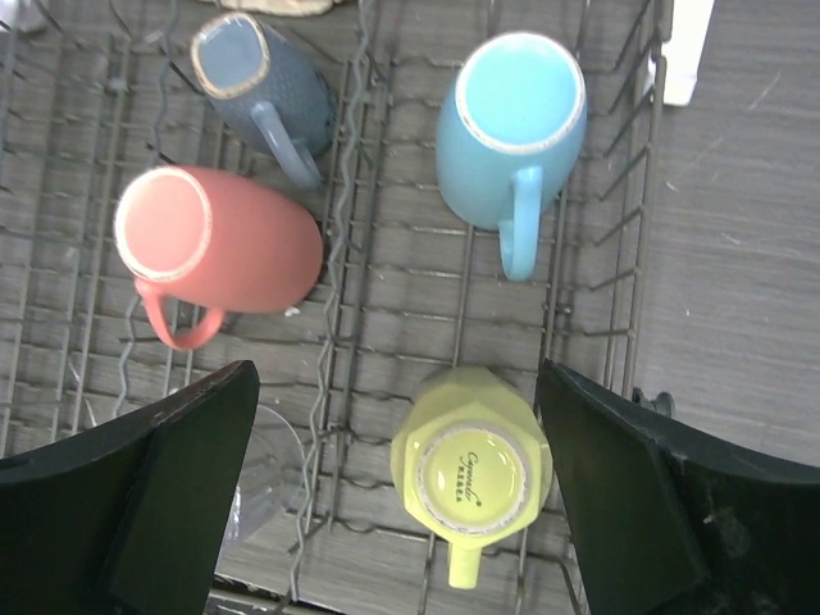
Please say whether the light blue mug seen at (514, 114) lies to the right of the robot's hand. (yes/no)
yes
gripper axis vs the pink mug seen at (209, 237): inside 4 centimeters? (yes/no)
no
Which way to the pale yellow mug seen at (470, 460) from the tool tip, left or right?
Confirmed: right.
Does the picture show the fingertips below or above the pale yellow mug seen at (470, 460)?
The fingertips appear above the pale yellow mug seen at (470, 460) in the picture.
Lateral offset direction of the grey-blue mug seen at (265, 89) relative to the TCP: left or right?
Left, judging by the image.
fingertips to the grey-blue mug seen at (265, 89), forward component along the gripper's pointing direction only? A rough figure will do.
Estimated 0.18 meters.
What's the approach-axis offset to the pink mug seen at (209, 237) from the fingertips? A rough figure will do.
Estimated 0.10 meters.
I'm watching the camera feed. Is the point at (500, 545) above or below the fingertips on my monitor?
In the photo, the point at (500, 545) is below the fingertips.
